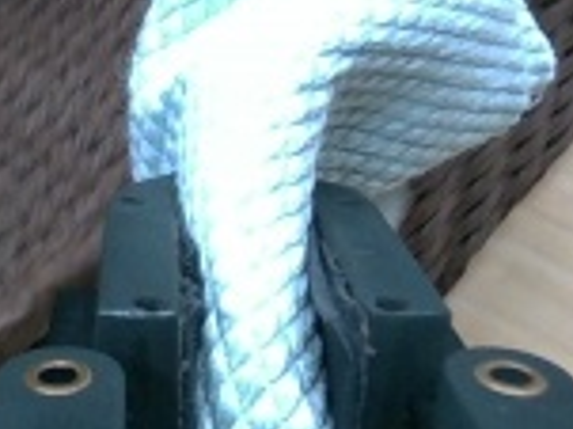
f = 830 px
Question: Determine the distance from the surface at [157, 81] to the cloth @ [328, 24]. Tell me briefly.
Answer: Roughly 2.6 cm in a straight line.

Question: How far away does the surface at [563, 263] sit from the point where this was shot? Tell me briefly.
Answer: 27.4 cm or so.

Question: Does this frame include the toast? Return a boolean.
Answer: False

